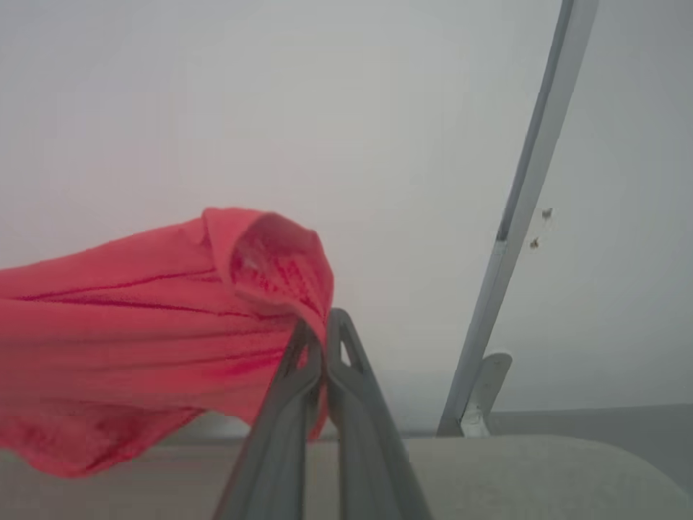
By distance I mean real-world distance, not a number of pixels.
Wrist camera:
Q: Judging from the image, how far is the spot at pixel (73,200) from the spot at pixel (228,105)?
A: 0.158 m
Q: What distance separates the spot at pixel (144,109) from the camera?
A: 0.264 m
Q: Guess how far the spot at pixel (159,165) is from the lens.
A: 0.288 m
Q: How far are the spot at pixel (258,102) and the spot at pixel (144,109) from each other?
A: 0.089 m
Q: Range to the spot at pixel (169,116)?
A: 0.271 m
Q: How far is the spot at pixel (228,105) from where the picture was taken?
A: 0.278 m
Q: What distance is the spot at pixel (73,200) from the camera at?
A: 0.285 m
